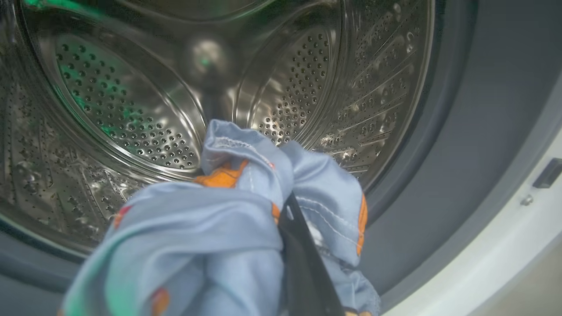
Question: Pixel (188, 22) — depth? (in inches) Return JSON.
Answer: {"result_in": 11.3}

Question: Pixel (185, 91) — depth? (in inches) Return JSON.
Answer: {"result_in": 13.5}

Question: Pixel (280, 68) — depth? (in inches) Return JSON.
Answer: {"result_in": 14.3}

Question: Pixel (294, 102) — depth? (in inches) Return JSON.
Answer: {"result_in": 15.6}

